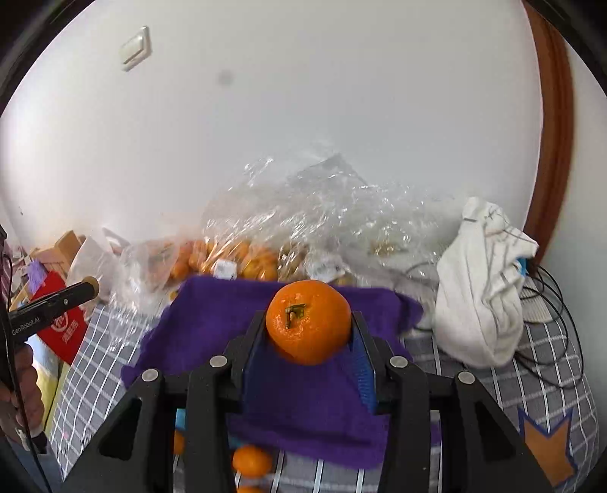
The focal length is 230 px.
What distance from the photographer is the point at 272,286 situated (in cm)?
33.8

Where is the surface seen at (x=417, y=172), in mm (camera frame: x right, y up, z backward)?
(187, 147, -350)

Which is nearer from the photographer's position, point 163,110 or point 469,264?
point 469,264

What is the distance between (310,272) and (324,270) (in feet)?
0.07

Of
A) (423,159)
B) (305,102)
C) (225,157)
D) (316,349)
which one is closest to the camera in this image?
(316,349)

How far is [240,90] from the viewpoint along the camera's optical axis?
0.989 feet

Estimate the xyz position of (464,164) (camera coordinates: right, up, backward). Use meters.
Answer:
(0.273, 0.165, -0.320)

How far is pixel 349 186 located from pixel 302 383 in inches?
11.61

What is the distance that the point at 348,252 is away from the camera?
1.153 feet

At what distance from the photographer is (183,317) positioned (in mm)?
332

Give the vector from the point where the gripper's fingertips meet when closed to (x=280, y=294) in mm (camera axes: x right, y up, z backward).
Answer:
(-14, 20, 20)

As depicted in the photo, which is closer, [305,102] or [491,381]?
[491,381]

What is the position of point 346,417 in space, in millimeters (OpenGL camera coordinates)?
(41, -169, -204)

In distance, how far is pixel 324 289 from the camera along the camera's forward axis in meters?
0.11

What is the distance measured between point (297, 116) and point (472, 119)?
0.976 feet

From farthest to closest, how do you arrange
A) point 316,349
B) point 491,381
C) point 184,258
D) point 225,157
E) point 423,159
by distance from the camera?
1. point 184,258
2. point 225,157
3. point 423,159
4. point 491,381
5. point 316,349

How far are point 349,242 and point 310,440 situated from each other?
0.929 ft

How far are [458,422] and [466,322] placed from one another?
0.21 metres

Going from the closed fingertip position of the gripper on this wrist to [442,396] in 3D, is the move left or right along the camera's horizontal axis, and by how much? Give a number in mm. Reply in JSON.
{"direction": "right", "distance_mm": 45}

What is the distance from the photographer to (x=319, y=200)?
0.38m

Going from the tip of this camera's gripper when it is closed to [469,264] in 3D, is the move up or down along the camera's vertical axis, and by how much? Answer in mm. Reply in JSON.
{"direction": "up", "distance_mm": 29}

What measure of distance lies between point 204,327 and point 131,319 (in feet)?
0.60

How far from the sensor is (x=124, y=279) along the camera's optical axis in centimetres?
37.7

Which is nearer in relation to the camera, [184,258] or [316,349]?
[316,349]

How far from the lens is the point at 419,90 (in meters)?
0.26

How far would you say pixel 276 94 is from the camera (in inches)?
11.94

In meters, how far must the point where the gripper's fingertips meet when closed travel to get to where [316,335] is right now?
0.03
